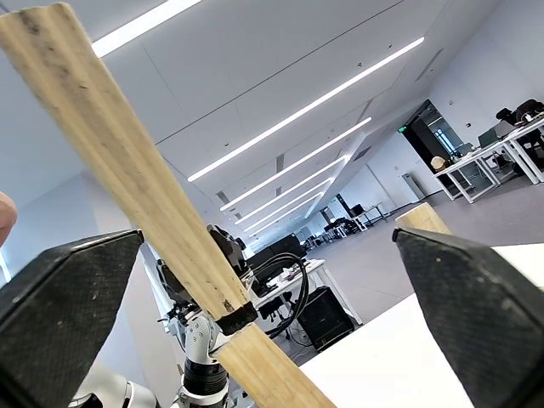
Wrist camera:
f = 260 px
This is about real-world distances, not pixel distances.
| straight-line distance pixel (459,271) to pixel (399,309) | 72.8 cm |
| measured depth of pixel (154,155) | 15.3 cm |
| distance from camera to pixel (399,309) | 68.8 cm |
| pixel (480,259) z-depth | 6.0 cm |
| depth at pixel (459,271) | 6.4 cm |
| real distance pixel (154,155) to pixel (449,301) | 15.5 cm |
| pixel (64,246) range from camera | 6.6 cm |
